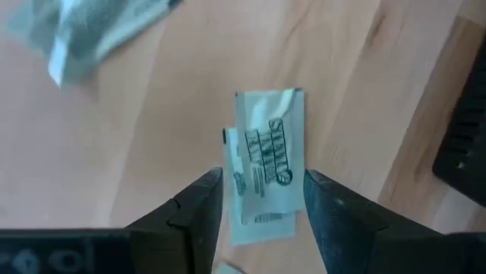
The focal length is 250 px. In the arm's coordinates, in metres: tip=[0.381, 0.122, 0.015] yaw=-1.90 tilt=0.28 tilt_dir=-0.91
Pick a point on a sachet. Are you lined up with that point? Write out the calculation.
Sachet: at (265, 164)
Going straight down, the gripper lands at: (260, 174)
Error right in the picture ~ 0.002 m
Error up in the picture ~ 0.005 m
Picture right, in the arm's axes = (cos(yaw), sin(yaw)) = (cos(-1.90), sin(-1.90)) = (-0.323, -0.946)
Picture up, in the arm's axes = (-sin(yaw), cos(yaw)) = (0.946, -0.323)
Move = error right * picture right + error up * picture up = 0.002 * (-0.323, -0.946) + 0.005 * (0.946, -0.323) = (0.004, -0.004) m
Goal = tip + move = (0.381, 0.122) + (0.004, -0.004) = (0.385, 0.118) m
Length of the move = sqrt(0.004**2 + (-0.004)**2) = 0.006 m
Lined up (within 0.02 m)? 0.006 < 0.02, so yes
